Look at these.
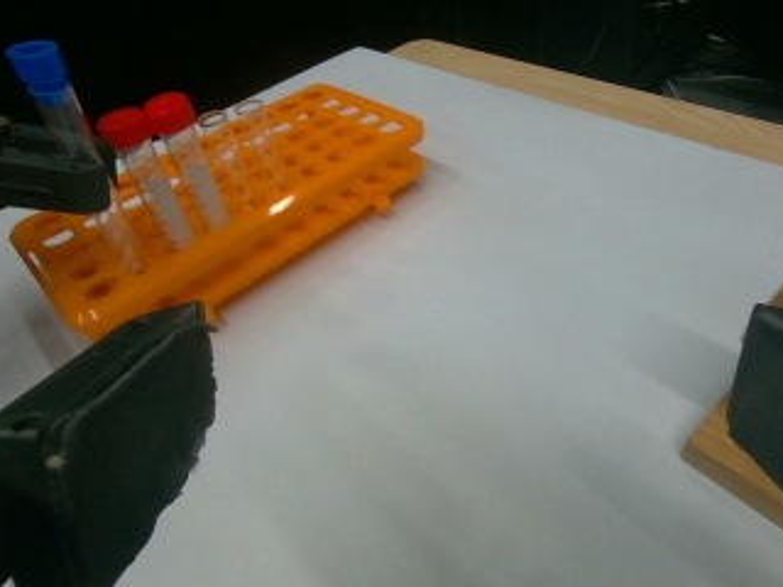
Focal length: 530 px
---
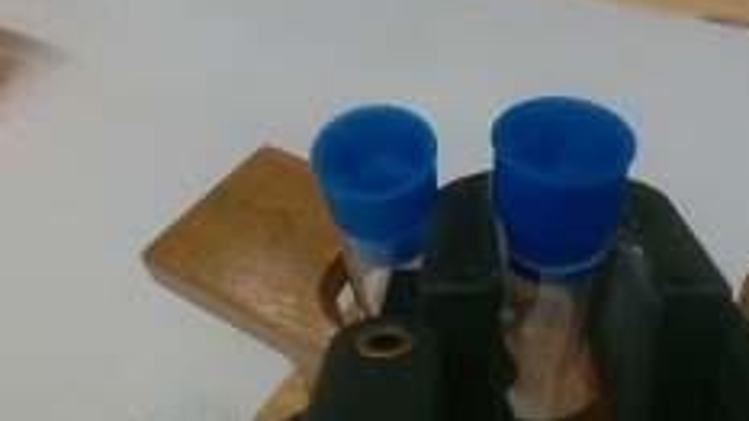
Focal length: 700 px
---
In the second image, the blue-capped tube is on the right.
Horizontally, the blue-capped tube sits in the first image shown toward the left.
